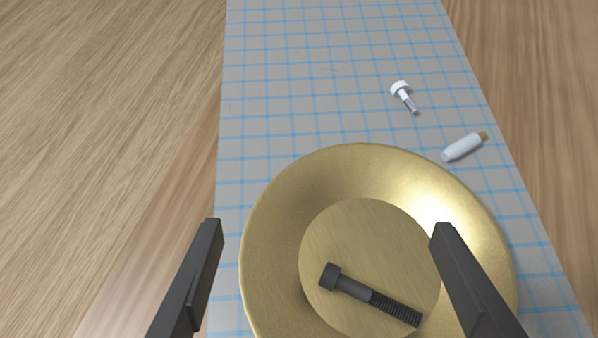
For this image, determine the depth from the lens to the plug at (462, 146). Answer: 24.9 cm
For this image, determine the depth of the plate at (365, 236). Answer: 22.1 cm
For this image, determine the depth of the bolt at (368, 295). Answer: 19.1 cm
